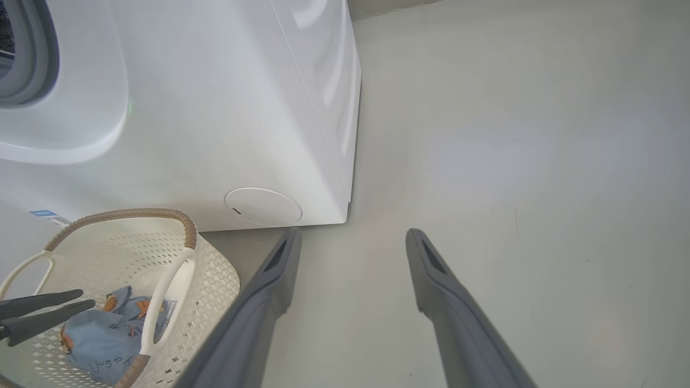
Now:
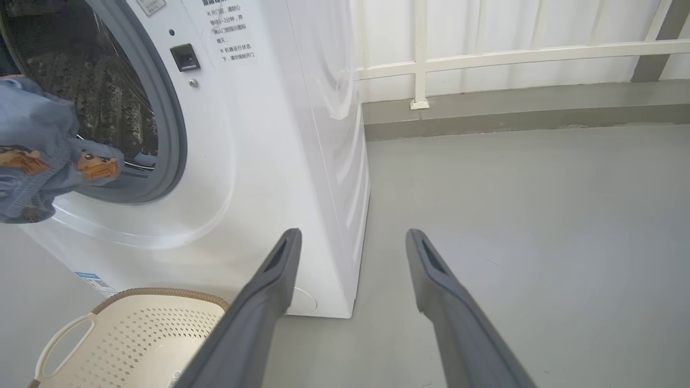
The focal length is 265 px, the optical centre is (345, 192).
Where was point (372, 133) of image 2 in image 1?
[360, 8]
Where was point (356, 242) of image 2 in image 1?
[344, 133]
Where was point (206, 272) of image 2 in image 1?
[156, 187]
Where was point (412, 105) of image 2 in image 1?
out of view
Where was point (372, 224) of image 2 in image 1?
[366, 117]
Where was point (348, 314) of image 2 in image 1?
[342, 219]
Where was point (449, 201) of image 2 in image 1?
[461, 76]
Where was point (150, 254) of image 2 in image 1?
[82, 173]
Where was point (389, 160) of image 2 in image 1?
[383, 39]
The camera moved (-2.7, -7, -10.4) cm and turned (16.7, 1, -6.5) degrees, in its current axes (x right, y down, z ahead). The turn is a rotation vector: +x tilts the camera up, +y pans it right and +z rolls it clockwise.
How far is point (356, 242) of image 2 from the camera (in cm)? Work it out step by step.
Same point in image 1: (344, 133)
Lens distortion: small
Corrected for the turn = (344, 133) rotated by (-16.7, -1, 6.5) degrees = (342, 211)
Shift in y = 211 - 242 = -31 px
Pixels from centre = 211 - 192 = 19 px
Depth = (focal length * move down - pixels from centre * move ahead) / shift = (265 * (-7) - 19 * (-10.4)) / (-31) = (-1855 - (-197.6)) / (-31) = -1657.4 / (-31) = 53.5 cm
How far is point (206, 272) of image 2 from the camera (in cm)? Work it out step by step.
Same point in image 1: (156, 187)
Lens distortion: small
Corrected for the turn = (156, 187) rotated by (-16.7, -1, 6.5) degrees = (141, 243)
Shift in x = 141 - 206 = -65 px
Pixels from centre = 141 - 345 = -204 px
Depth = (focal length * move right - pixels from centre * move ahead) / shift = (265 * (-2.7) - (-204) * (-10.4)) / (-65) = (-715.5 - 2121.6) / (-65) = -2837.1 / (-65) = 43.6 cm
